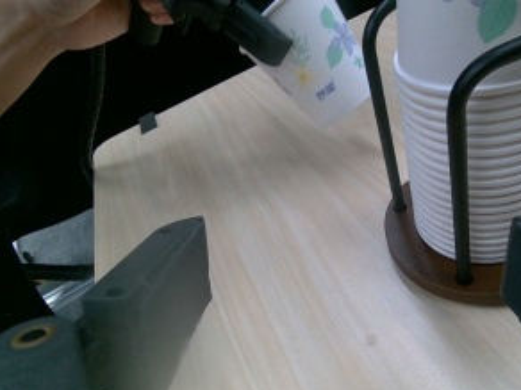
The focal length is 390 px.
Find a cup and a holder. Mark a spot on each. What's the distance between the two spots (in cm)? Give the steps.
Cup: pixel (320, 75), depth ≈ 25.1 cm
Holder: pixel (461, 280), depth ≈ 19.2 cm
Offset across the image ≈ 14.1 cm
Depth offset = 25.1 − 19.2 = 5.9 cm
Straight-line distance = √(offset across the image² + depth offset²) = √(14.1² + 5.9²) = 15.3 cm
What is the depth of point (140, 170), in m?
0.40
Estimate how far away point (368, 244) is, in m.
0.24
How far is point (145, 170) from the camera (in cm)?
39.7
